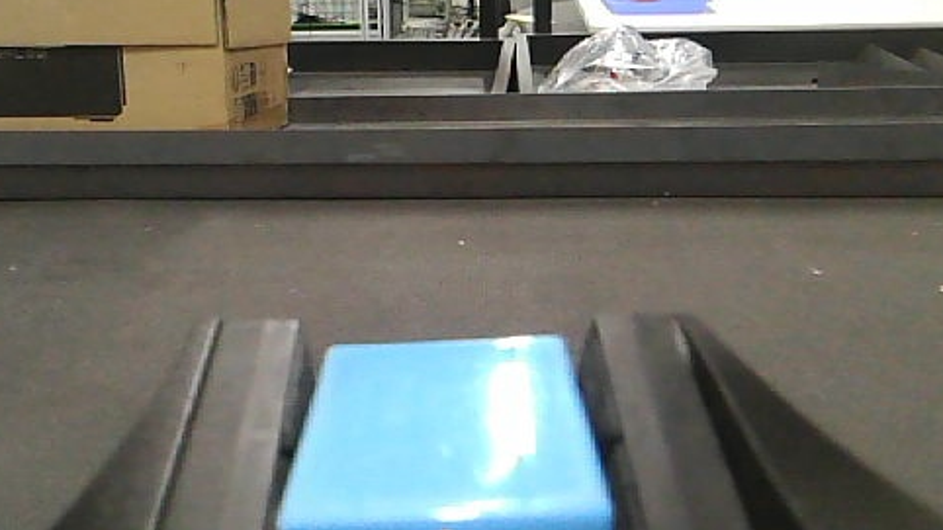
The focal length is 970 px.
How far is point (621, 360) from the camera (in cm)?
9.9
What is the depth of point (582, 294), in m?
0.776
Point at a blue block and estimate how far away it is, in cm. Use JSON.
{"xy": [447, 468], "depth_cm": 8.5}
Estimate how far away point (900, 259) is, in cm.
81.6
